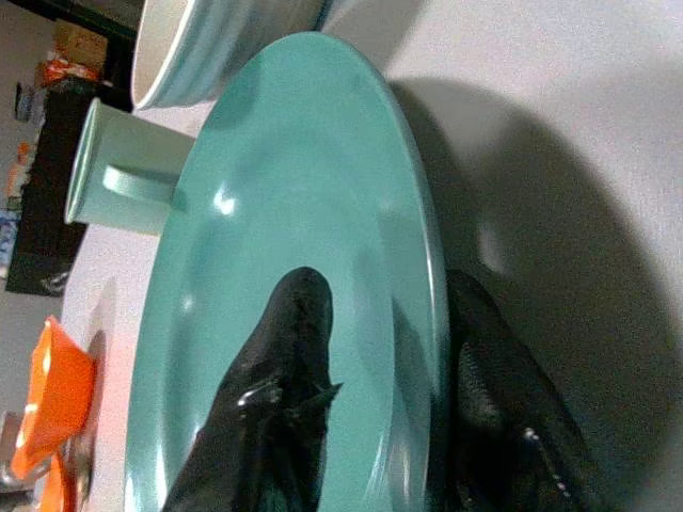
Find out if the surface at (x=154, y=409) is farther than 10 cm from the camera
Yes
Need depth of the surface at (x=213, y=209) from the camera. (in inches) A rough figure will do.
I'd estimate 9 in.
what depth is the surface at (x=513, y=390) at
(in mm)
Maybe 63 mm.
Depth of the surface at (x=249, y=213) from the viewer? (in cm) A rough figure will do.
Somewhere near 20 cm.
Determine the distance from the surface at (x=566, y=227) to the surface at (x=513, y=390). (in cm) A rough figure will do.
approx 5 cm
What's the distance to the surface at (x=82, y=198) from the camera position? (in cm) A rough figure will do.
Roughly 26 cm.
